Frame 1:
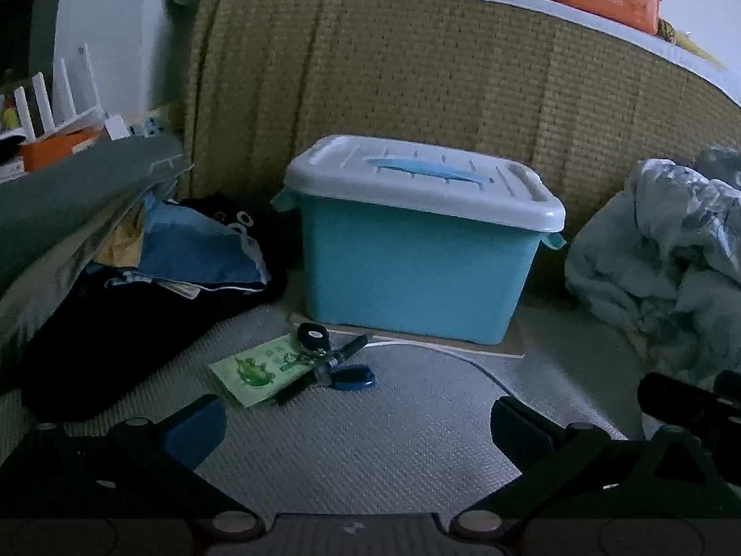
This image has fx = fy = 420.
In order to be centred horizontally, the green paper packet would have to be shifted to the right.
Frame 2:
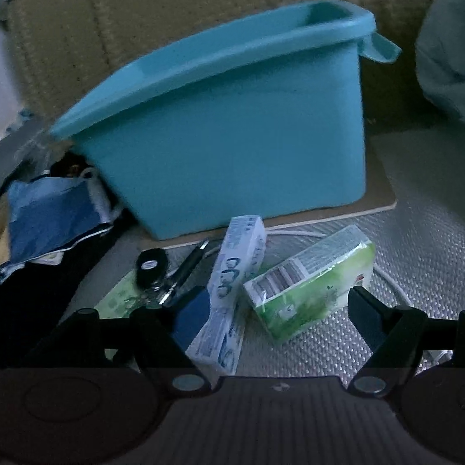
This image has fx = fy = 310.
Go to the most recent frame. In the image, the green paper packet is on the right.
